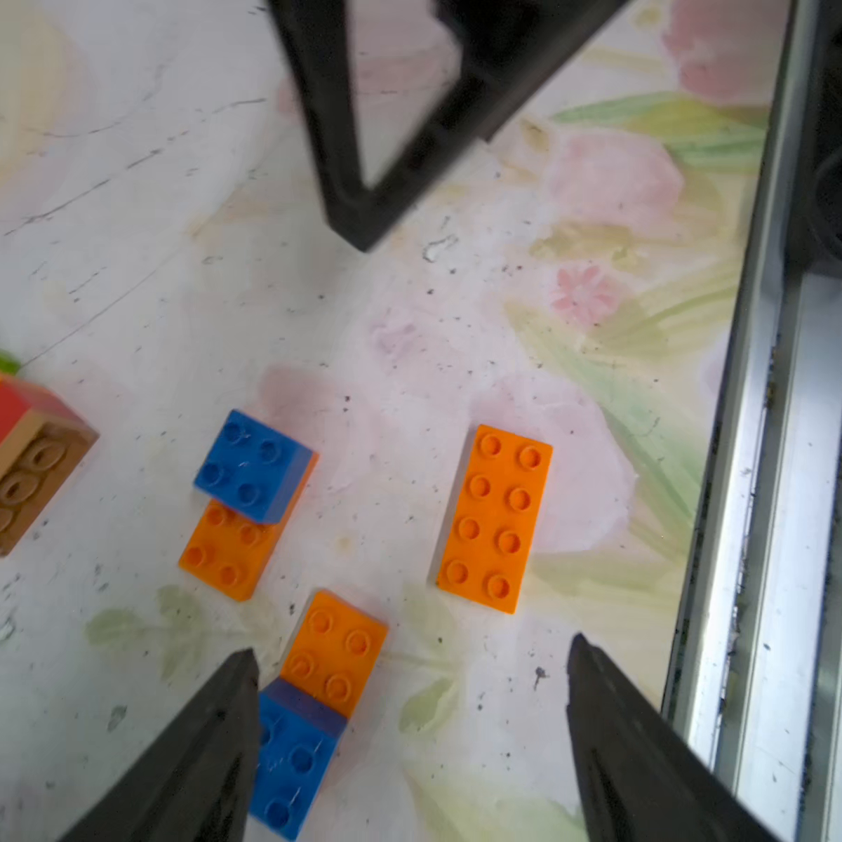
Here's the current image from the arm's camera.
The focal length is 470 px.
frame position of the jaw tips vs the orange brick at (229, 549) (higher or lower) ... lower
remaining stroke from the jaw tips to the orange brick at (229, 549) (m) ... 0.088
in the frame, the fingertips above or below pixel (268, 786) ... above
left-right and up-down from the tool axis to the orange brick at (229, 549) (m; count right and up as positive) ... -0.077, -0.048
